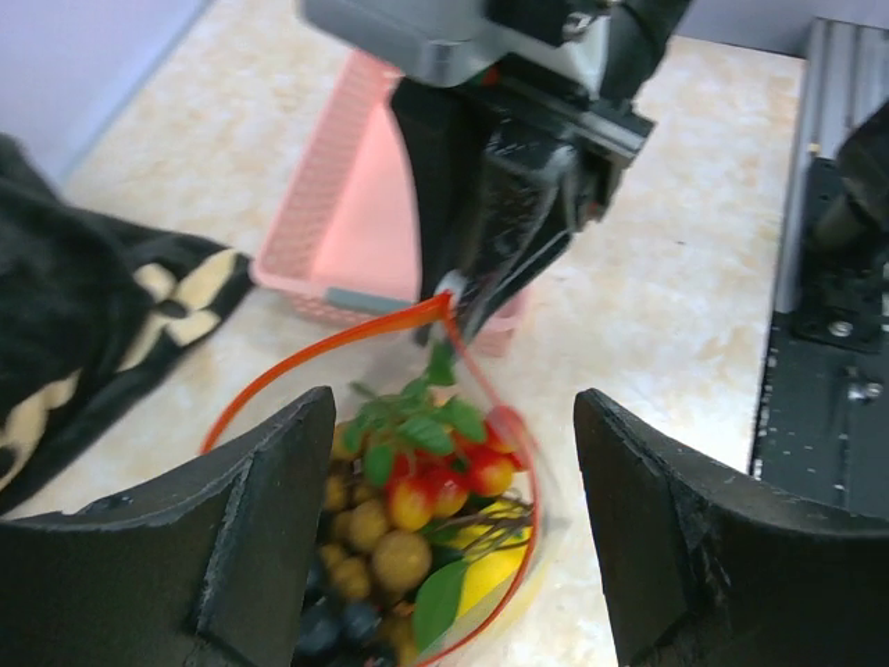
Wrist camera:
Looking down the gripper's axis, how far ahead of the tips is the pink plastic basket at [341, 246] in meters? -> 0.310 metres
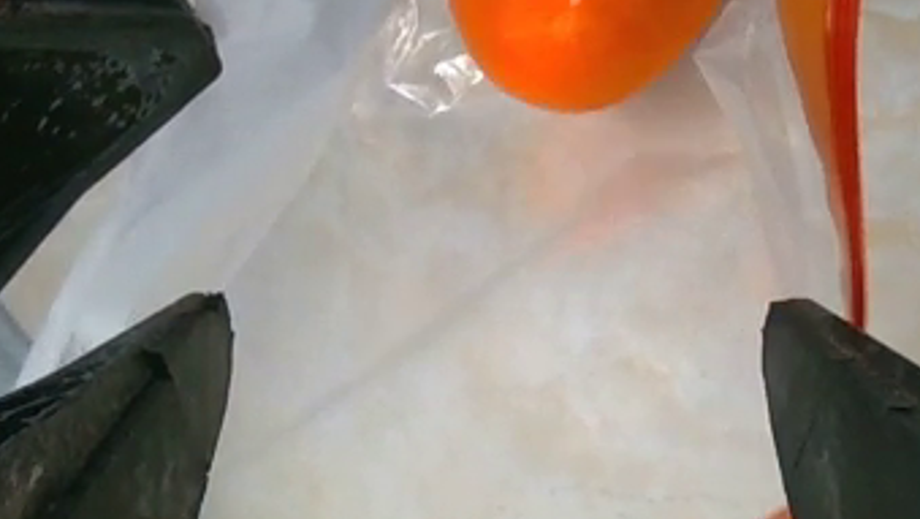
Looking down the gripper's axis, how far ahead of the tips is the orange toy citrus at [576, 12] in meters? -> 0.141 metres
